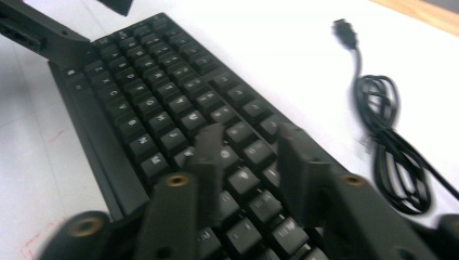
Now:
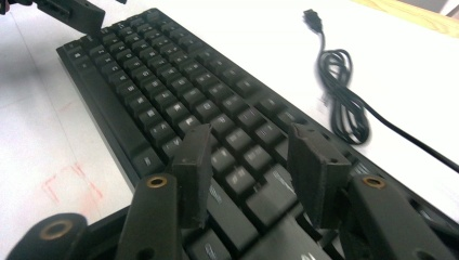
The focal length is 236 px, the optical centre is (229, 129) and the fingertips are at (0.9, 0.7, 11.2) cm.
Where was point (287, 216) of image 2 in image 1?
out of view
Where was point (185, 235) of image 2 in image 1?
out of view
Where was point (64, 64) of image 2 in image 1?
[56, 82]
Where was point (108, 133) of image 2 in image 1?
[101, 177]
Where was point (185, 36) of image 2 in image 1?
[198, 52]
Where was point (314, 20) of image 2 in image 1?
[347, 32]
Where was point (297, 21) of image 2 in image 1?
[325, 32]
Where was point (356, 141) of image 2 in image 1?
[414, 210]
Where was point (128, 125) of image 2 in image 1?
[126, 170]
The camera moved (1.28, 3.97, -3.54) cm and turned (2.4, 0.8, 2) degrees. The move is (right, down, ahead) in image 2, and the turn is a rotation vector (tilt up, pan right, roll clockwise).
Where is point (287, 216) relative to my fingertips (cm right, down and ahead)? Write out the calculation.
Match in image 1: out of view, so can't triangulate
Depth by eye ≈ 13.3 cm
Right of the camera = (x - centre x) × depth / focal length = (287 - 229) × 13.3 / 236 = 3.3 cm
Down from the camera = (y - centre y) × depth / focal length = (216 - 129) × 13.3 / 236 = 4.9 cm
Offset = (right, down, depth) - fingertips = (3.3, 4.9, 13.3) - (0.9, 0.7, 11.2) = (2.4, 4.2, 2.1) cm
Is that point where the fingertips would close? no
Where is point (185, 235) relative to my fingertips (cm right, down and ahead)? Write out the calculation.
Match in image 1: out of view, so can't triangulate
Depth by eye ≈ 12.7 cm
Right of the camera = (x - centre x) × depth / focal length = (185 - 229) × 12.7 / 236 = -2.4 cm
Down from the camera = (y - centre y) × depth / focal length = (235 - 129) × 12.7 / 236 = 5.7 cm
Offset = (right, down, depth) - fingertips = (-2.4, 5.7, 12.7) - (0.9, 0.7, 11.2) = (-3.3, 5.0, 1.5) cm
Is that point where the fingertips would close? no
